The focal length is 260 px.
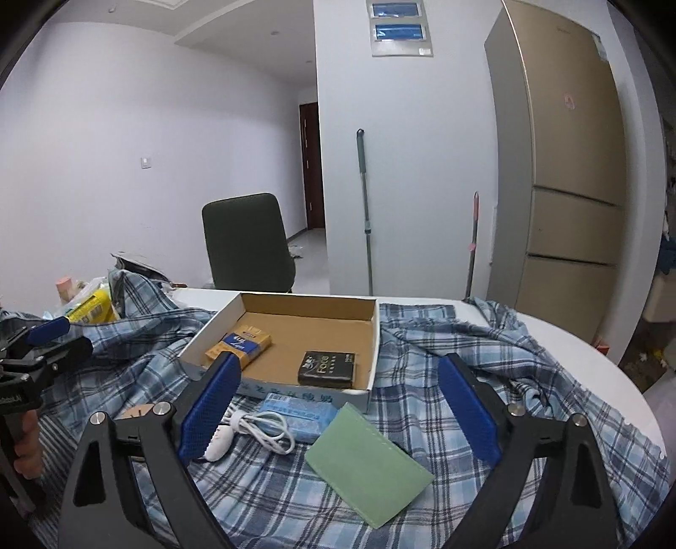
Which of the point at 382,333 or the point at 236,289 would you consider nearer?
the point at 382,333

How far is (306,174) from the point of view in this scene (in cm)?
401.9

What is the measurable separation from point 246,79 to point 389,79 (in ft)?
7.212

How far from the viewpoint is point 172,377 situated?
292mm

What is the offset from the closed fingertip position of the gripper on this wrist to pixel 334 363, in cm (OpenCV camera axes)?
(-0.4, 6.1, 17.2)

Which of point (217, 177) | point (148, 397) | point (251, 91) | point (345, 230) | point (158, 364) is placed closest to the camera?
point (148, 397)

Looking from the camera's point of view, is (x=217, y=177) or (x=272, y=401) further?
(x=217, y=177)

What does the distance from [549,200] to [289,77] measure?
3.722 m

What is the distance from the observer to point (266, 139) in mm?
2896

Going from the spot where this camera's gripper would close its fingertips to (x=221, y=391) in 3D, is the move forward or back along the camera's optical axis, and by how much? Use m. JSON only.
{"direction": "back", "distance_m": 0.043}

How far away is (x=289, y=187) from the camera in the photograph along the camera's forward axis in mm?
3673

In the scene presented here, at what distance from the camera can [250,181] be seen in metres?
2.745

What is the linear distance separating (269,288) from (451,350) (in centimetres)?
108.1

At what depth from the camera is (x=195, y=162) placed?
6.152 ft

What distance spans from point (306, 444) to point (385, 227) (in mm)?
1289

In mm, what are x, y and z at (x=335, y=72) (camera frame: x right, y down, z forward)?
(-9, -1155, 1091)

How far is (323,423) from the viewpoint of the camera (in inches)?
8.75

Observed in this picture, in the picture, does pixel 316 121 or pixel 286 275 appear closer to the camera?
pixel 286 275

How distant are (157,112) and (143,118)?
0.511 feet

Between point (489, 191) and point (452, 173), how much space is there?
22.3 cm

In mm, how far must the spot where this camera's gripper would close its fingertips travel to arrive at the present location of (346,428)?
101

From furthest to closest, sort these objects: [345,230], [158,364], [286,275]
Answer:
[345,230] → [286,275] → [158,364]

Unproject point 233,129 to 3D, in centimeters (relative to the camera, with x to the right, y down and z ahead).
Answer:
(-110.1, -163.0, 227.1)

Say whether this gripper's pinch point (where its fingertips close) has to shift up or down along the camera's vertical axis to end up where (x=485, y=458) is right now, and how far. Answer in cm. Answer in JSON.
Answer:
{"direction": "down", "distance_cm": 1.8}

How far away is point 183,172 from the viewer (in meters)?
1.766

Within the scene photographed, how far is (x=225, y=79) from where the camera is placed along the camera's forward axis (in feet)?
6.230

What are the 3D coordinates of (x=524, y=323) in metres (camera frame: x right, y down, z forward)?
(0.309, 0.068, 0.343)
